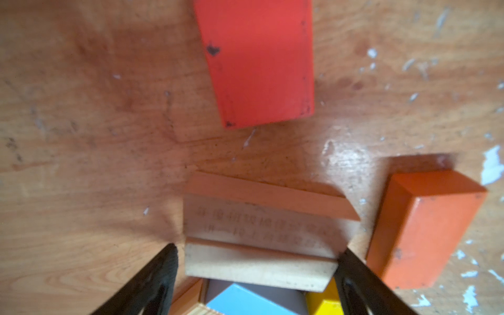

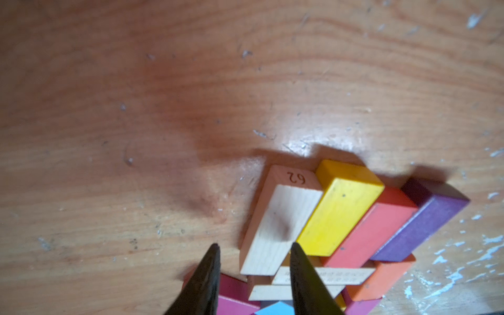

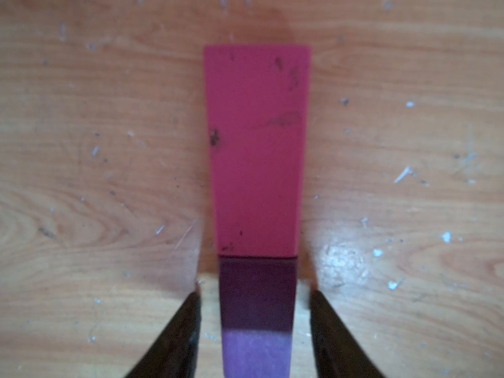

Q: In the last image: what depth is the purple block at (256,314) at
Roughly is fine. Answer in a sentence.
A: The purple block at (256,314) is at a depth of 8 cm.
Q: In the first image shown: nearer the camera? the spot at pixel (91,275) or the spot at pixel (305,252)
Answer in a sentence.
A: Looking at the spot at pixel (91,275) and the spot at pixel (305,252), what sits nearer the lens is the spot at pixel (305,252).
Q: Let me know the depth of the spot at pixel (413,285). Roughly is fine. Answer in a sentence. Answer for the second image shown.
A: The distance between the lens and the spot at pixel (413,285) is 19 cm.
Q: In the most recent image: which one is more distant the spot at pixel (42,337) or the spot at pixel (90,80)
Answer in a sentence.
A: Depth comparison of the spot at pixel (42,337) and the spot at pixel (90,80): the farther is the spot at pixel (42,337).
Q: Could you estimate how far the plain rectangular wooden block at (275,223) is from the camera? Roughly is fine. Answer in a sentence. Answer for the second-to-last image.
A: The camera depth at the plain rectangular wooden block at (275,223) is 9 cm.
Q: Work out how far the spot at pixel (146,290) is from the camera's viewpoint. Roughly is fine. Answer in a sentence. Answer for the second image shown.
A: The distance from the camera to the spot at pixel (146,290) is 15 cm.
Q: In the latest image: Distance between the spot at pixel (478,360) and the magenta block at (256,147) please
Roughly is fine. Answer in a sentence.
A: Measured in 3D, the distance from the spot at pixel (478,360) to the magenta block at (256,147) is 15 cm.
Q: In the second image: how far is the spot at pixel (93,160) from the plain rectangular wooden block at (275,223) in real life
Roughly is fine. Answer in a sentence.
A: The segment joining the plain rectangular wooden block at (275,223) and the spot at pixel (93,160) has a length of 9 cm.
